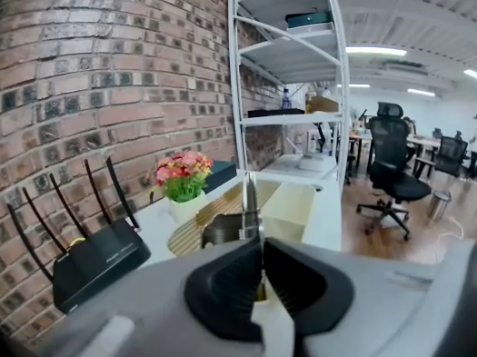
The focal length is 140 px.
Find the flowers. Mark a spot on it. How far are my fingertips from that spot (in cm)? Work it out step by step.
Where the fingertips would meet: pixel (265, 234), depth ≈ 11.0 cm
Flowers: pixel (180, 173), depth ≈ 27.1 cm
Forward = object depth − fingertip depth = 27.1 − 11.0 = 16.1 cm
Right of the fingertips ≈ -17.0 cm
Down from the fingertips ≈ -5.1 cm
Straight-line distance = √(forward² + right² + down²) = √(16.1² + (-17.0)² + (-5.1)²) = 24.0 cm
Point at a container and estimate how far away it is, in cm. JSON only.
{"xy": [291, 203], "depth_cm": 20.2}
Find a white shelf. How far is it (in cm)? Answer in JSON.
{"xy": [289, 76], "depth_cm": 111.7}
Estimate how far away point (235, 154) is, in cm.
85.7
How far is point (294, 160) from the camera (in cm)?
133.6
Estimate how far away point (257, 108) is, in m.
1.019
